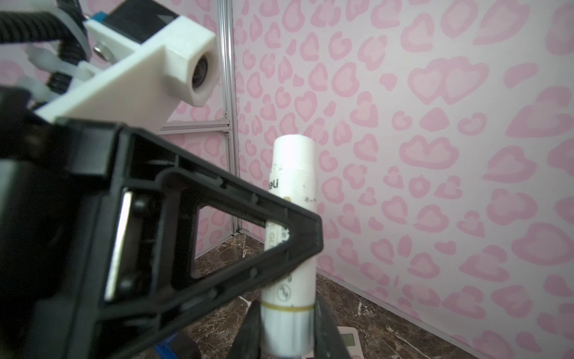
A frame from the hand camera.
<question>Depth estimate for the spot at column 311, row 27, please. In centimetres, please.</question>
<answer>The depth is 52.1 cm.</answer>
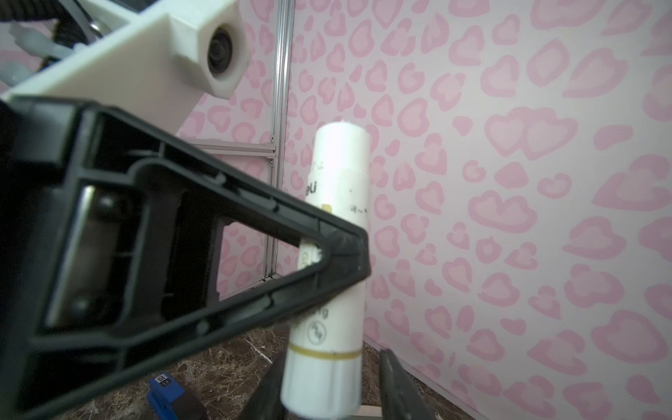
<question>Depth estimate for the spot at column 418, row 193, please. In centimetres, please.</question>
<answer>The depth is 51.4 cm.</answer>
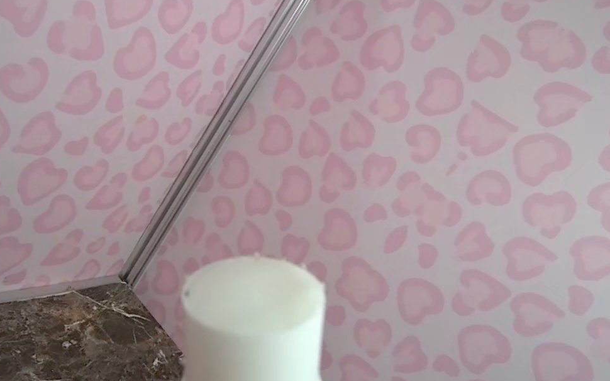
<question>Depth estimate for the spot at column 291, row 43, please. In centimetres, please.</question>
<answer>The depth is 80.1 cm.</answer>
